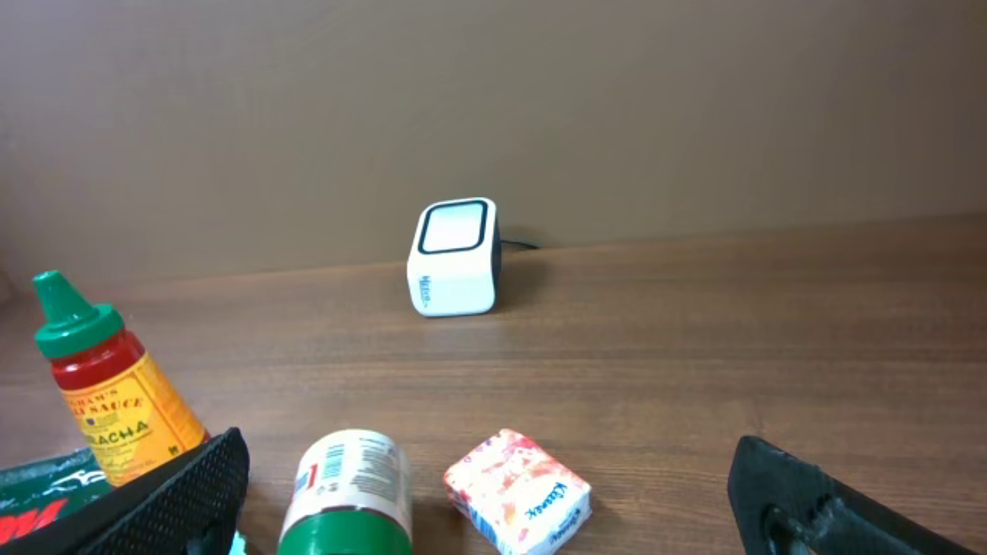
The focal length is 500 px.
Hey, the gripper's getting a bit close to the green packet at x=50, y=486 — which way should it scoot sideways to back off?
right
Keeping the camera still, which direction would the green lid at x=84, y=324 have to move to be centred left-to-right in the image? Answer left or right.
right
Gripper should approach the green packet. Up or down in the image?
down
